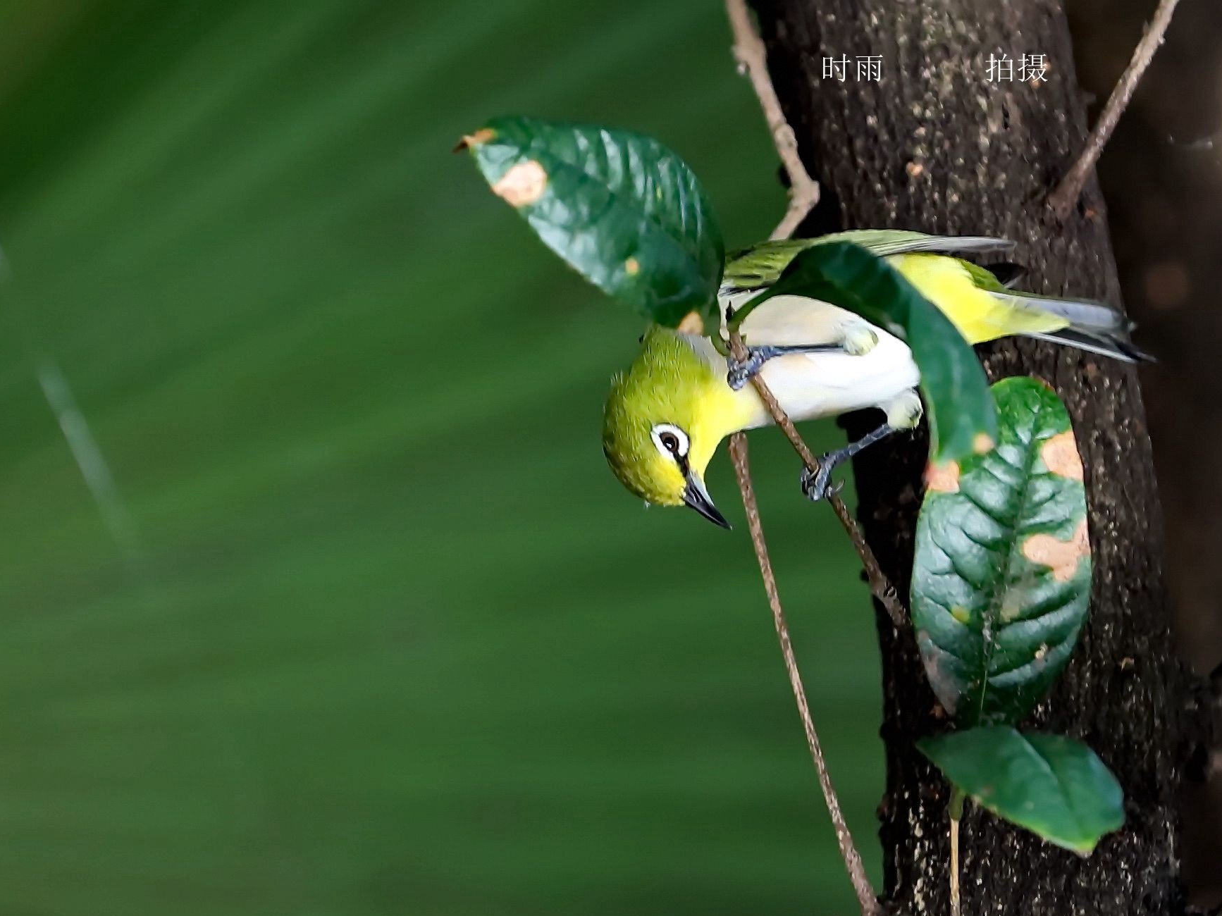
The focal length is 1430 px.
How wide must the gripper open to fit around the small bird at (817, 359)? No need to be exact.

Something like 4 cm.

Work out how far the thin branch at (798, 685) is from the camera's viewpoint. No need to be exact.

Around 25 cm.

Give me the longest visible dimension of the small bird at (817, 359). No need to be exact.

Best guess, 10 cm.

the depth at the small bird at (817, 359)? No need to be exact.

Around 27 cm.

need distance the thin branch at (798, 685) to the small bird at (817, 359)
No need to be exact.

I'd say 6 cm.

